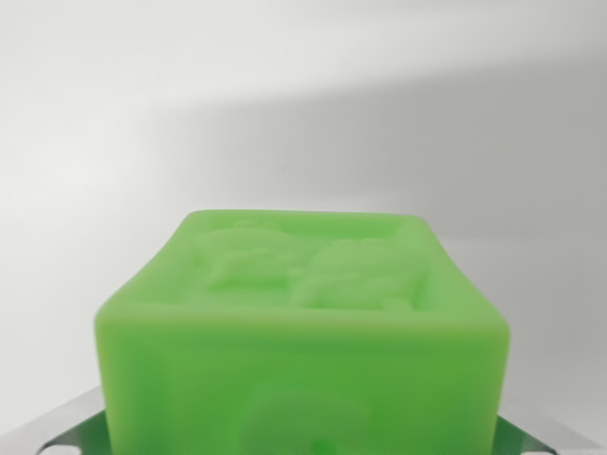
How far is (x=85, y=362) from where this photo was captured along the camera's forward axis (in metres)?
0.226

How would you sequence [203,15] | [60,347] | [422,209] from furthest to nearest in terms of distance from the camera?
[60,347] > [422,209] > [203,15]

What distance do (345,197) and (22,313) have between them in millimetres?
155

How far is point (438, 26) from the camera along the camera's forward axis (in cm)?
18.2

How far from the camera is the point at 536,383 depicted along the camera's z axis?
0.226 metres

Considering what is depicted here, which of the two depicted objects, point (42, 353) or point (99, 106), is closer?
point (99, 106)

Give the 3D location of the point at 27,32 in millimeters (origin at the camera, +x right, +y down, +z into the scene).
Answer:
(-109, -75, 185)

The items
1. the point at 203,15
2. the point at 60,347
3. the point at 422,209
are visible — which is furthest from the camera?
the point at 60,347

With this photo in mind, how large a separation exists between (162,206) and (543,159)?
159 mm

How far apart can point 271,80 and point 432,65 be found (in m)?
0.062

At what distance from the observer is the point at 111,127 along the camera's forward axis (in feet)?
0.639

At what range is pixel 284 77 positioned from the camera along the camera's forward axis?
18.8 cm

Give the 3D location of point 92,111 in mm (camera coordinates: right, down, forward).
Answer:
(-88, -47, 193)

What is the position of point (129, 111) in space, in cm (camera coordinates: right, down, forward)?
(-7.3, -4.7, 19.3)

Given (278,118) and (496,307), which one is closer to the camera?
(278,118)

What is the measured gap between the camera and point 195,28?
0.184m

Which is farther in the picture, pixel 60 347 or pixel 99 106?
pixel 60 347

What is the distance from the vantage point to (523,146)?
19.5 centimetres

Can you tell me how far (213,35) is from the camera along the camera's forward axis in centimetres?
18.4

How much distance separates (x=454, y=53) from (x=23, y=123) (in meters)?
0.173

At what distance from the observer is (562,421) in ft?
0.761

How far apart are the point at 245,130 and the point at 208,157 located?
0.063ft

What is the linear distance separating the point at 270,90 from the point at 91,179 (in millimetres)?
84
